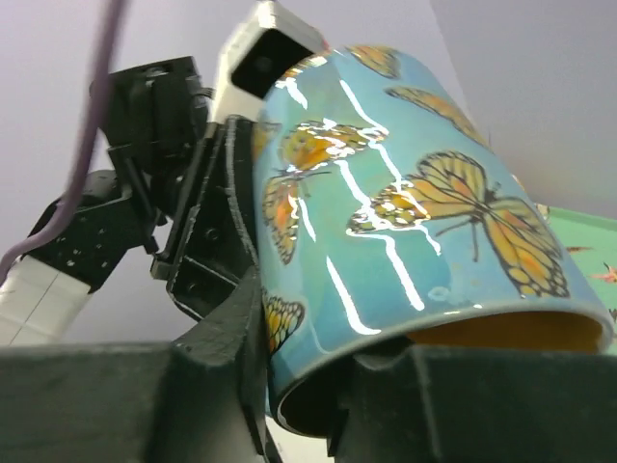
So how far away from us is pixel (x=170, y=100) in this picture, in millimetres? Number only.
237
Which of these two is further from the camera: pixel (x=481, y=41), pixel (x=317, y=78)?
pixel (x=481, y=41)
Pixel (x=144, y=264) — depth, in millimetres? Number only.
613
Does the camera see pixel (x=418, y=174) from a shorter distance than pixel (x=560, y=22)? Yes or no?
yes
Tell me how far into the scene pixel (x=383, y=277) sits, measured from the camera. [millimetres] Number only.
79
